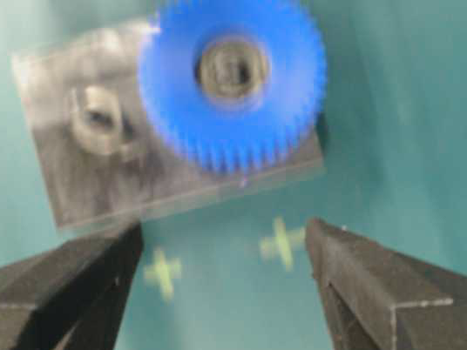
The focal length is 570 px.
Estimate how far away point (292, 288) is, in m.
0.32
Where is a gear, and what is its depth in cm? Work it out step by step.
Location: (233, 74)
Opposite edges: (139, 86), (325, 86)
Span in pixels = 325 − 139 = 186 px
Physical span ≈ 8.2 cm
Distance = focal length × physical span ÷ span in pixels = 570 × 8.2 ÷ 186 = 25.1 cm
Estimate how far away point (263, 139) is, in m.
0.25
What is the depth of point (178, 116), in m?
0.25
